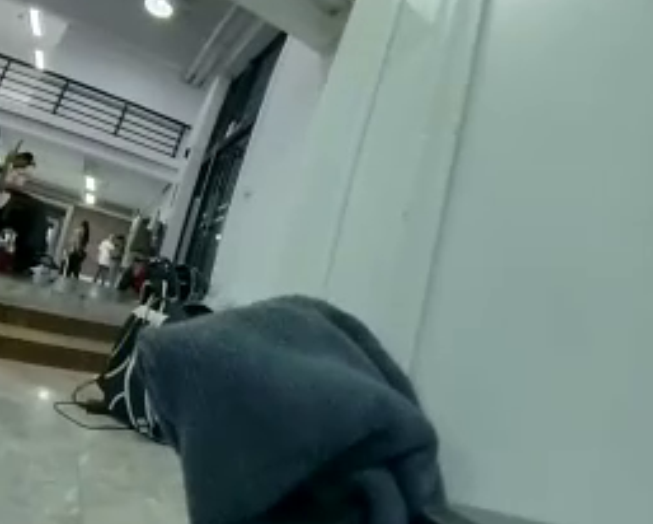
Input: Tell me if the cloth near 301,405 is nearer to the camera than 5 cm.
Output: No
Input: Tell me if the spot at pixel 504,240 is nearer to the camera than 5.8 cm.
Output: No
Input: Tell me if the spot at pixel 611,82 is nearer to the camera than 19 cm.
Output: Yes
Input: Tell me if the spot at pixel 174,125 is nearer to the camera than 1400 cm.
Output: Yes
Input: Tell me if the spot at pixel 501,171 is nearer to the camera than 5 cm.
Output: No
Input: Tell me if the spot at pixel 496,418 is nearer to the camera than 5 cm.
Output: No
